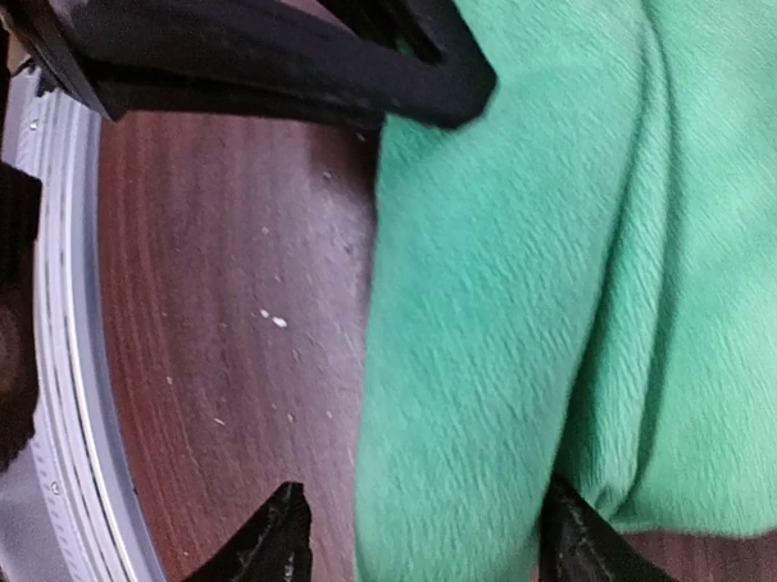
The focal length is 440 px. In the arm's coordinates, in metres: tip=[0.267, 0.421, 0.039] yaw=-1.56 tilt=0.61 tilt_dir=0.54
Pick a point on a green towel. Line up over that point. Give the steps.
Green towel: at (596, 309)
Spot straight below the gripper: (423, 504)
Gap right in the image ≈ 0.038 m
Gap up in the image ≈ 0.046 m
Image right, in the arm's axes = (cos(yaw), sin(yaw)) = (cos(-1.56), sin(-1.56)) = (0.011, -1.000)
Image up, in the arm's axes = (-sin(yaw), cos(yaw)) = (1.000, 0.011)
Move = gap right * image right + gap up * image up = 0.038 * (0.011, -1.000) + 0.046 * (1.000, 0.011) = (0.046, -0.037) m
Goal = tip + move = (0.267, 0.421) + (0.046, -0.037) = (0.313, 0.384) m
Distance to move = sqrt(0.046^2 + (-0.037)^2) = 0.059 m
Lined up to begin with (within 0.02 m)? 0.059 >= 0.02, so no
